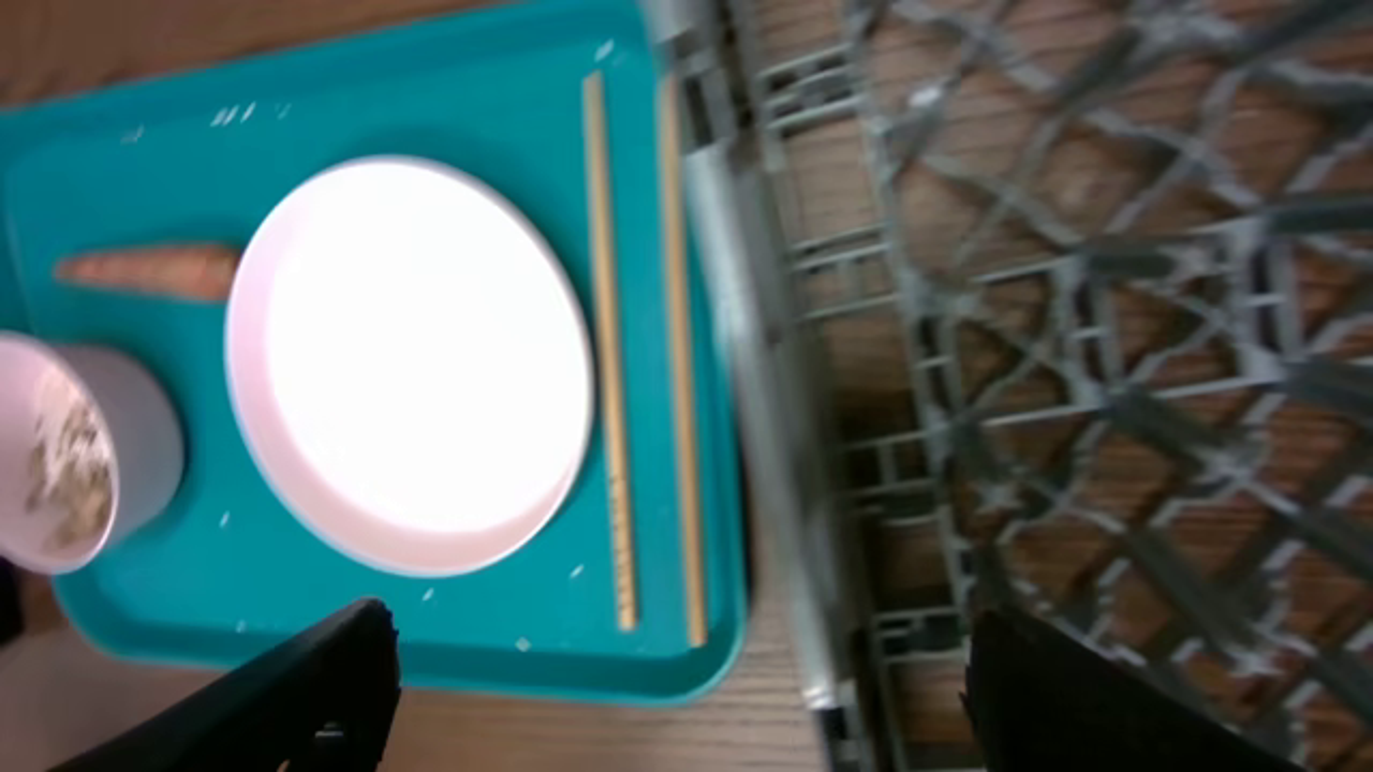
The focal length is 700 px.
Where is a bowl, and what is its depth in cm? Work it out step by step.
Position in the image: (121, 462)
Endpoints: (92, 346), (92, 558)
Apparent span = 558 - 346 = 212 px
True span ≈ 10.7 cm
Distance = focal length × true span / apparent span = 700 × 10.7 / 212 = 35.3 cm
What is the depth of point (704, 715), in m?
0.33
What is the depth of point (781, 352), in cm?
20.3
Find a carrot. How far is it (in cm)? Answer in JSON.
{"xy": [179, 269], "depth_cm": 32.3}
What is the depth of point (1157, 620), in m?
0.26
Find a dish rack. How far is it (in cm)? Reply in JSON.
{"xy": [1032, 202], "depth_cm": 24.7}
